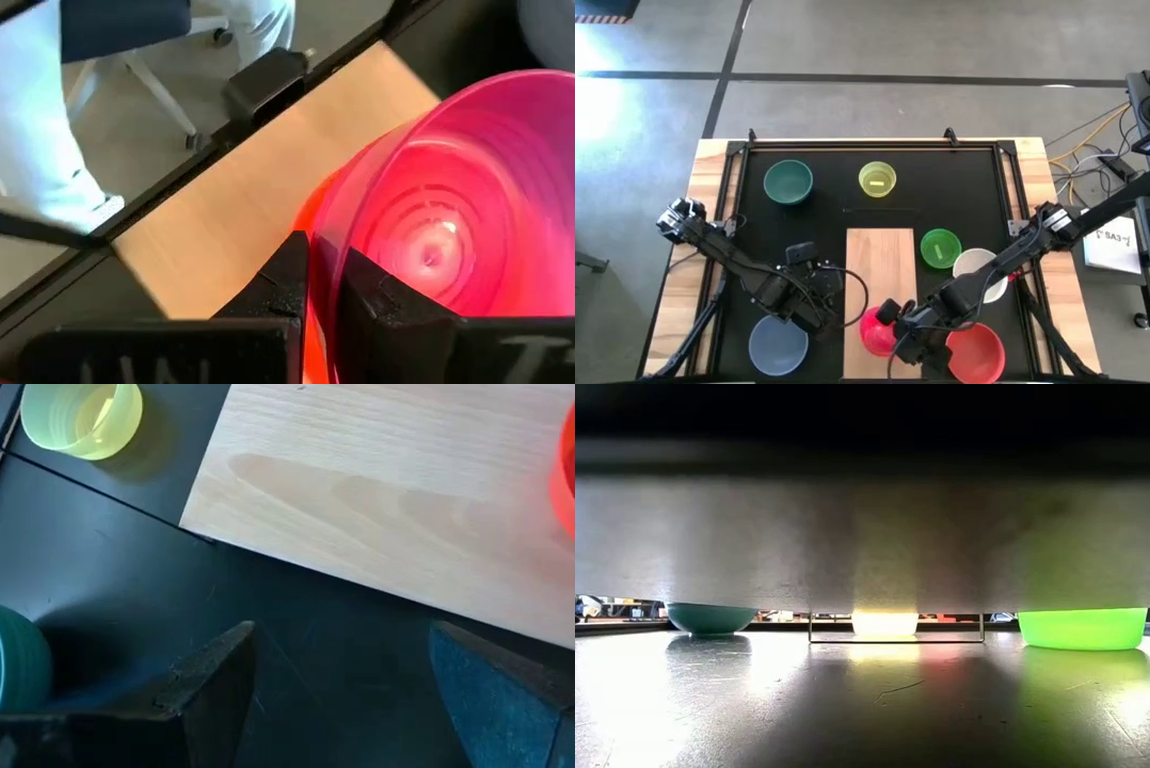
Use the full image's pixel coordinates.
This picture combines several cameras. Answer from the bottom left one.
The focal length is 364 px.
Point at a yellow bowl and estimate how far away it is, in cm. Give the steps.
Location: (83, 410)
Edge pixels: (21, 414), (141, 414)
Size in the image = 141 − 21 = 120 px
Actual size ≈ 12.4 cm
Depth = focal length × actual size / size in the image = 364 × 12.4 / 120 = 37.6 cm
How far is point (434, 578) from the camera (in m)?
0.233
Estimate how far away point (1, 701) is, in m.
0.281
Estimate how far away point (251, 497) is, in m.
0.277
